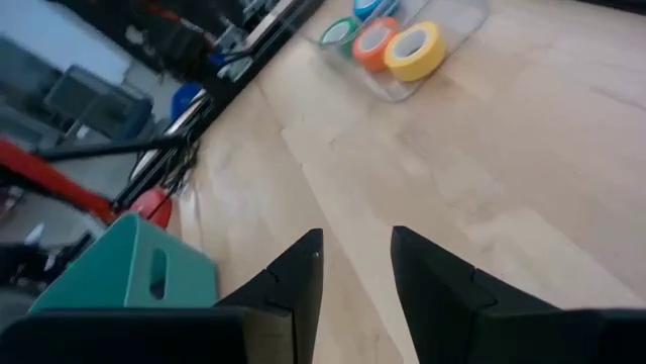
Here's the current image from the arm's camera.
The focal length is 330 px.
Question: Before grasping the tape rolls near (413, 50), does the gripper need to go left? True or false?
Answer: False.

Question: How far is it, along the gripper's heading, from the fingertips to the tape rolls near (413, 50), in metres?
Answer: 0.283 metres.

